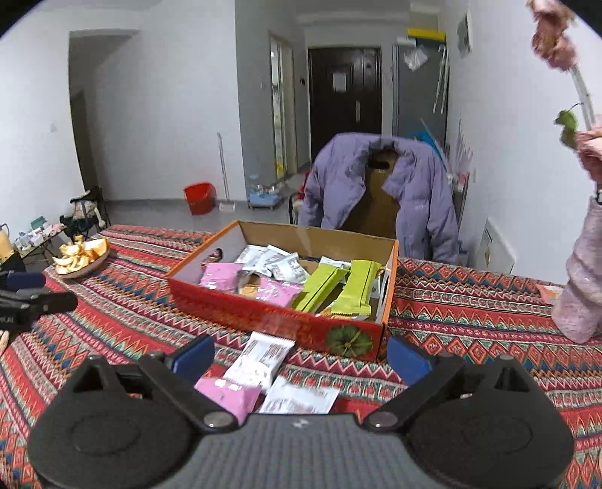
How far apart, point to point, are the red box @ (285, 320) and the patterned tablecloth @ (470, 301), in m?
Just about 0.328 metres.
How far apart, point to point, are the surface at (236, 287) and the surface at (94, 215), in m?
Just about 2.189 metres.
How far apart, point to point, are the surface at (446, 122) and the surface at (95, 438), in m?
Just about 3.013 metres.
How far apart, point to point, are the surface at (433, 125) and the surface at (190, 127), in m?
Just about 2.522 metres.
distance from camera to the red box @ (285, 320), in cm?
Around 34.4 centimetres.
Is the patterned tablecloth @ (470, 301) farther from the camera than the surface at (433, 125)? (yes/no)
No
